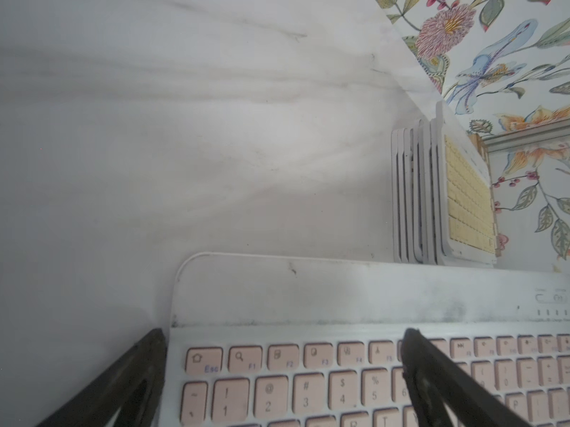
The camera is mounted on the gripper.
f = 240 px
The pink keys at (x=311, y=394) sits 11.8 cm from the camera.
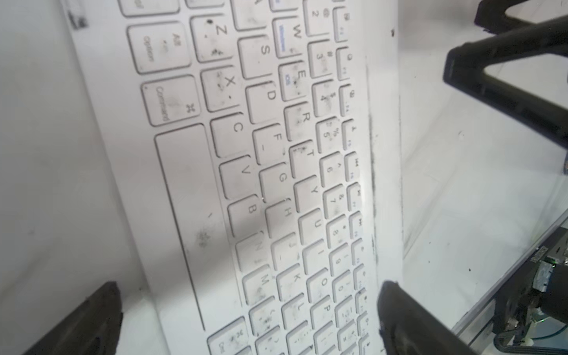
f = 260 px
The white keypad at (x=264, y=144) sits 11.2 cm from the camera.
